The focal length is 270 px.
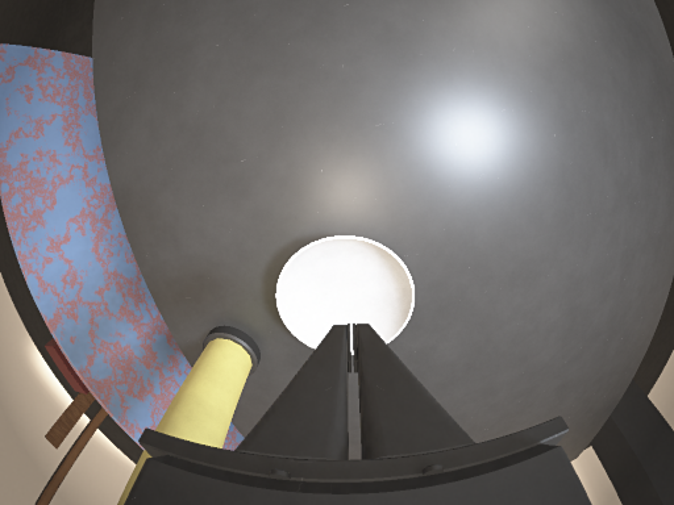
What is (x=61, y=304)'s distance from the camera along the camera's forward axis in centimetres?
30.2

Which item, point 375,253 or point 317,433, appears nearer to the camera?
point 317,433

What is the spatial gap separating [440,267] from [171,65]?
1.391ft

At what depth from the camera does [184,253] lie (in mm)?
321

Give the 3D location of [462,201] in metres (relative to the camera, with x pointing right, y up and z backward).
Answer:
(0.144, 0.058, -0.282)

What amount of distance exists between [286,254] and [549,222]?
1.147ft

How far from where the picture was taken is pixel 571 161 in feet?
0.82

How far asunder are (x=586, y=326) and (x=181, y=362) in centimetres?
95.0

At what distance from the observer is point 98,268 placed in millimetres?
412

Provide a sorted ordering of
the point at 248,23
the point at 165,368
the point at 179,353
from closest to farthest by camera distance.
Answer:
1. the point at 248,23
2. the point at 165,368
3. the point at 179,353

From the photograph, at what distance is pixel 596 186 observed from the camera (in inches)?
10.09

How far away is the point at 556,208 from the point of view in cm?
27.5

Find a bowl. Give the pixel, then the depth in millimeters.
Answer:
(344,289), 323 millimeters

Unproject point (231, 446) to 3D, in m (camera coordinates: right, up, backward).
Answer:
(-0.347, -0.636, -0.676)

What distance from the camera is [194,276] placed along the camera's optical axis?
0.33 metres

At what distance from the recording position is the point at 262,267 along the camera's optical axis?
322 millimetres

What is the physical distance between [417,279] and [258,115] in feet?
0.87

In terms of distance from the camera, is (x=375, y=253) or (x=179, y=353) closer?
(x=375, y=253)
